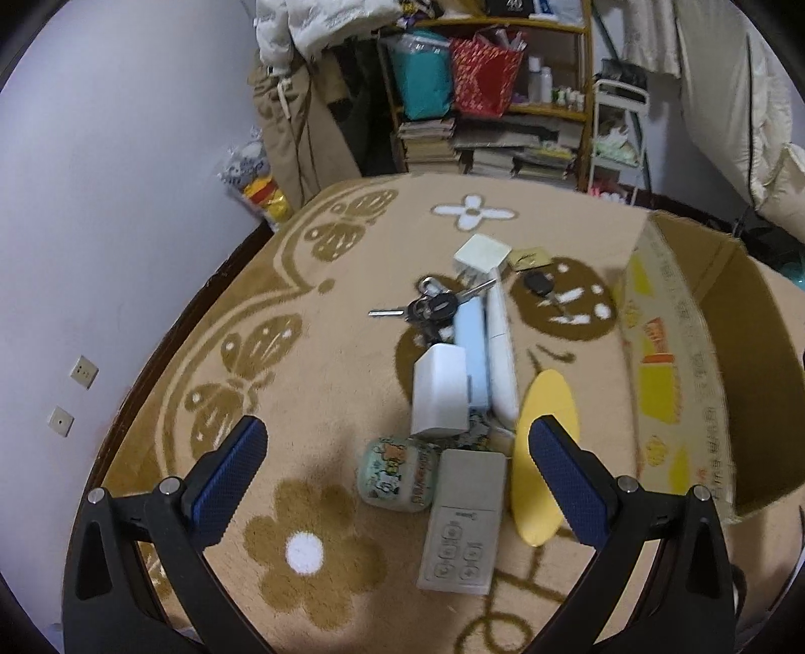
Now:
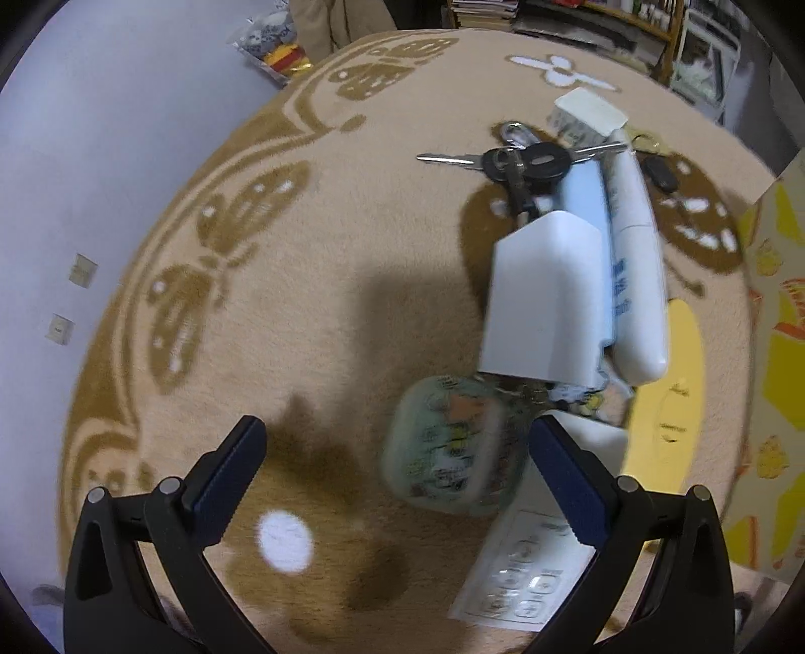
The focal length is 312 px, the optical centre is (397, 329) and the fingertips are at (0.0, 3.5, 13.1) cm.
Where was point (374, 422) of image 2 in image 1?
[354, 469]
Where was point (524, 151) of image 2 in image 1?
[430, 302]
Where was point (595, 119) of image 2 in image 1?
[482, 261]
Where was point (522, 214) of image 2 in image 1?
[429, 344]
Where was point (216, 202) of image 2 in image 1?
[234, 339]
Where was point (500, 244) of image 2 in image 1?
[415, 364]
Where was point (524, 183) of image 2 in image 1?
[431, 323]
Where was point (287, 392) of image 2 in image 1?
[300, 459]
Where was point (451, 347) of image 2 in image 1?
[394, 424]
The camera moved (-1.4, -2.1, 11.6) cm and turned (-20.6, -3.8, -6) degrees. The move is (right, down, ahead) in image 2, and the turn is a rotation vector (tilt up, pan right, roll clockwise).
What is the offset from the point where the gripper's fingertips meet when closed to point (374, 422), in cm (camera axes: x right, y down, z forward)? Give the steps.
In image 1: (354, 469)
Lens distortion: too large to triangulate
Depth ≈ 13.7 cm
Right of the camera ≈ -1.1 cm
Down from the camera ≈ 4.3 cm
From the fingertips = (right, down, depth) − fingertips = (-1.1, 4.3, 13.7) − (0.0, 3.5, 13.1) = (-1.1, 0.8, 0.6) cm
Between the fingers? yes
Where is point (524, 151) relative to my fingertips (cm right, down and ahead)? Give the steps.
In image 1: (430, 302)
Lens distortion: too large to triangulate
Depth ≈ 14.5 cm
Right of the camera ≈ 7.1 cm
Down from the camera ≈ -10.1 cm
From the fingertips = (right, down, depth) − fingertips = (7.1, -10.1, 14.5) − (0.0, 3.5, 13.1) = (7.1, -13.6, 1.4) cm
Between the fingers? no
